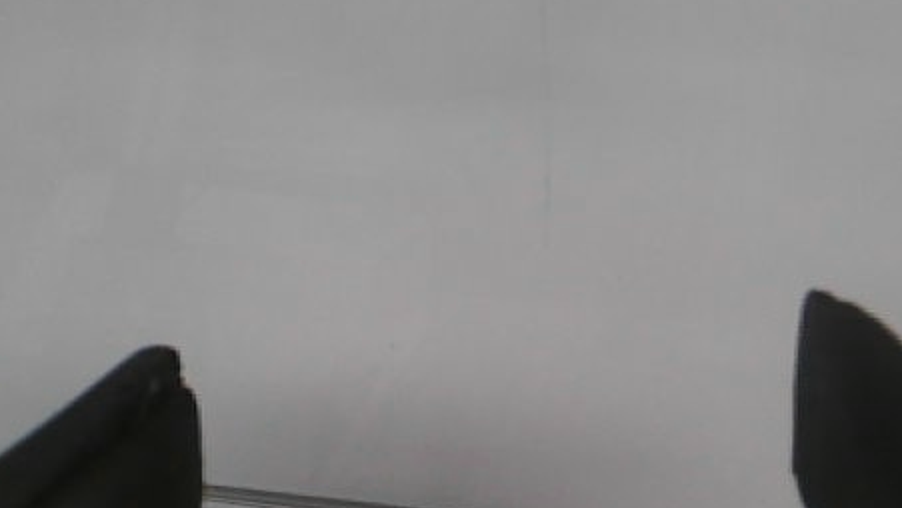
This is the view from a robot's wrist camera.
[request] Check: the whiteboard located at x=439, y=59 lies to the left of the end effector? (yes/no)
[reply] Yes.
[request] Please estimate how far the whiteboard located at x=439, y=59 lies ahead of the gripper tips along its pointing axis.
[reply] Around 0.202 meters forward.
